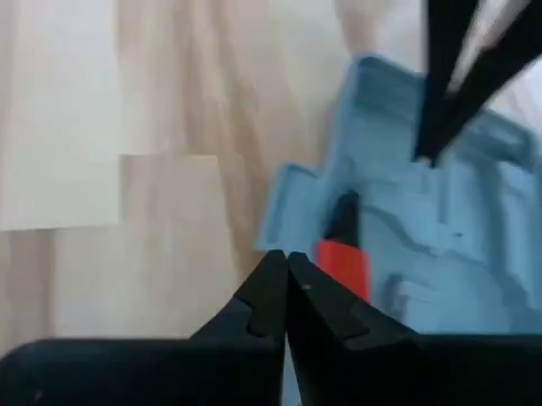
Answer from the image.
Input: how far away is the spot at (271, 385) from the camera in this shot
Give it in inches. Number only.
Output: 1.4
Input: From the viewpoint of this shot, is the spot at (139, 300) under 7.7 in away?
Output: Yes.
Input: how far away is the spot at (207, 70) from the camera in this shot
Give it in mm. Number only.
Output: 180
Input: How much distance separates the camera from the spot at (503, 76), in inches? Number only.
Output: 5.5
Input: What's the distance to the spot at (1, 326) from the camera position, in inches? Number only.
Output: 4.5
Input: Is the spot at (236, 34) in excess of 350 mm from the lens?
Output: No.
